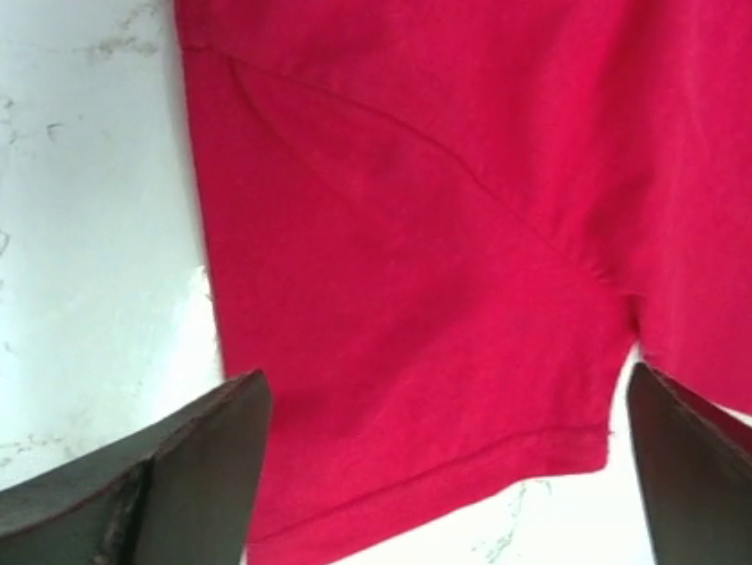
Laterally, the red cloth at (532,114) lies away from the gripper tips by 3.0 centimetres to the right.
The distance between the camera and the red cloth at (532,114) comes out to 24.5 centimetres.
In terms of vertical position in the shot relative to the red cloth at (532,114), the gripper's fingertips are further down.
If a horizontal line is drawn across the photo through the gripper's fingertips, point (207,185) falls above it.
